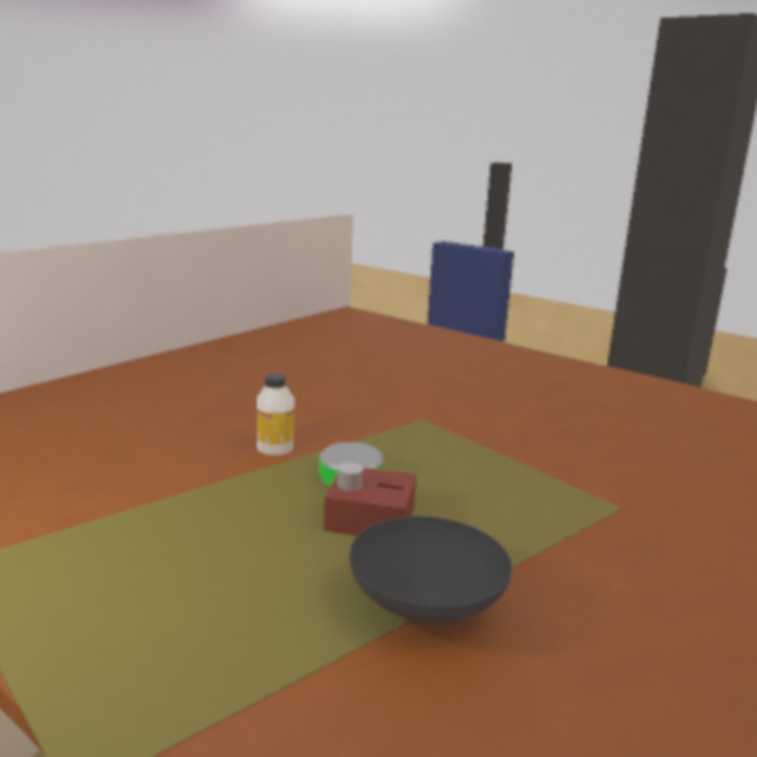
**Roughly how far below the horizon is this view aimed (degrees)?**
19

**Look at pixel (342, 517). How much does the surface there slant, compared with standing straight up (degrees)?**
0

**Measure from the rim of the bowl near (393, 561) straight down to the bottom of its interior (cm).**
4

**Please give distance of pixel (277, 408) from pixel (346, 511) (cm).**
24

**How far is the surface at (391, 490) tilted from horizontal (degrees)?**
1

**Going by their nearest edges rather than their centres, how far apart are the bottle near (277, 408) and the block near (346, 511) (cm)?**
15

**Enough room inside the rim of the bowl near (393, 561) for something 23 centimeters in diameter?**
no

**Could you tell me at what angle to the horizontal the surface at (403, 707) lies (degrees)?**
0

